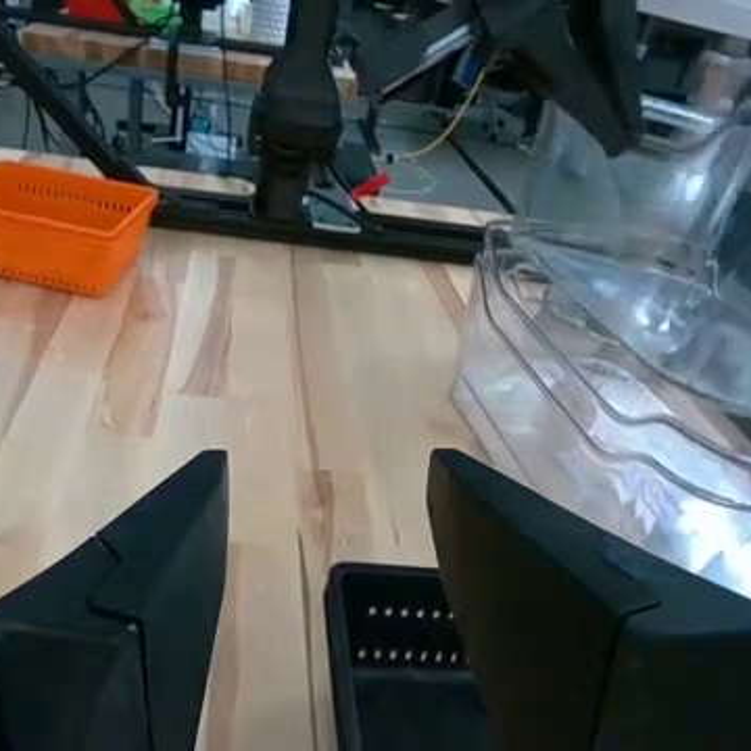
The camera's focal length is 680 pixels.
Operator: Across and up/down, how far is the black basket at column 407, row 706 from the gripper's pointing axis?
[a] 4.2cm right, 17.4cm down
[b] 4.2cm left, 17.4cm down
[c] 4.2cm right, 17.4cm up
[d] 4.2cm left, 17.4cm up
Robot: a
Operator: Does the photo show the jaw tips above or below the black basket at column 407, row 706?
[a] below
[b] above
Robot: b
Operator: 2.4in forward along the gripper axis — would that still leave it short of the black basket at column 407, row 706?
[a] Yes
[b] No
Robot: a
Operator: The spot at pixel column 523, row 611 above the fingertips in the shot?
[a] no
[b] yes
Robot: a
